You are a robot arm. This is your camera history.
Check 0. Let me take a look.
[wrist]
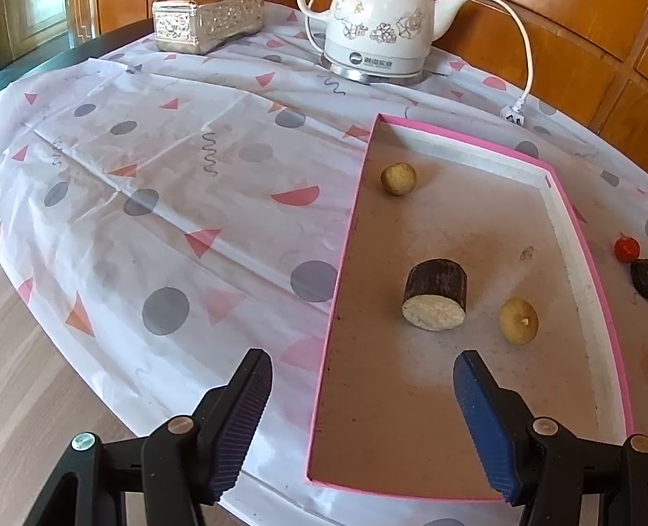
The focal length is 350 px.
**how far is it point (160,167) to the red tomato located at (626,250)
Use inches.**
17.9

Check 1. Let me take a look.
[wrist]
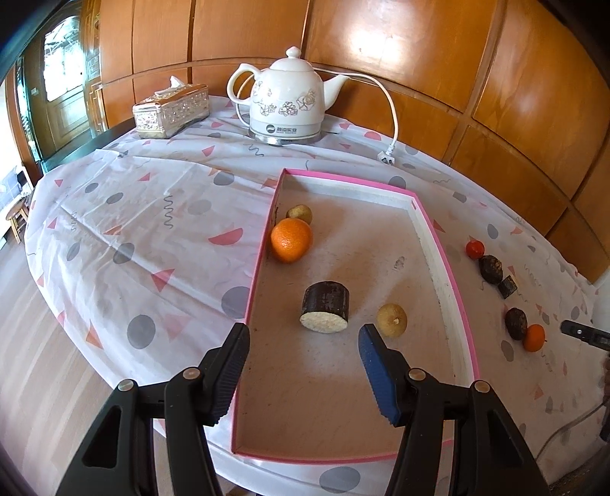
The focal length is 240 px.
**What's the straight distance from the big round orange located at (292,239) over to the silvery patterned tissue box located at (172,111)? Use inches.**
17.9

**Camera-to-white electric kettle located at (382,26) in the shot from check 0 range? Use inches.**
14.2

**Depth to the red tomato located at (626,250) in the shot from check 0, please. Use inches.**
10.4

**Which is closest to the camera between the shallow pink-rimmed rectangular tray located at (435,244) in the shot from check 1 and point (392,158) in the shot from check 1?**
shallow pink-rimmed rectangular tray located at (435,244) in the shot from check 1

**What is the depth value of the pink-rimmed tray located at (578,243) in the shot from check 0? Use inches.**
9.1

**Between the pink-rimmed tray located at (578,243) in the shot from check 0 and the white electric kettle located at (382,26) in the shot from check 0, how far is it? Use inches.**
13.2

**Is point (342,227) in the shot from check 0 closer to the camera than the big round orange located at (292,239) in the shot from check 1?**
No.

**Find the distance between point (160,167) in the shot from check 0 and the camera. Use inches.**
10.8

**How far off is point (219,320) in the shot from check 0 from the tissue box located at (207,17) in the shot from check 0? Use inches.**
18.7

